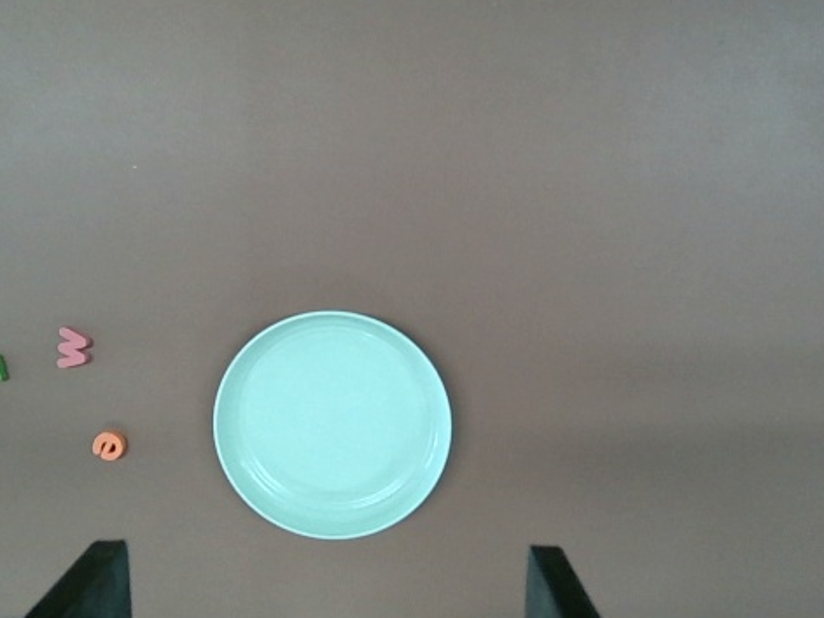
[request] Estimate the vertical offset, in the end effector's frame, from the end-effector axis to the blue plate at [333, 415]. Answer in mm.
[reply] down: 75 millimeters
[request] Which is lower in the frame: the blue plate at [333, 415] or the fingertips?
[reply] the fingertips
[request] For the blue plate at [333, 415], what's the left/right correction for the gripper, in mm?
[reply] left: 24 millimeters
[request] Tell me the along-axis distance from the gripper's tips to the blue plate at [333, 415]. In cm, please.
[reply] ~41.2 centimeters
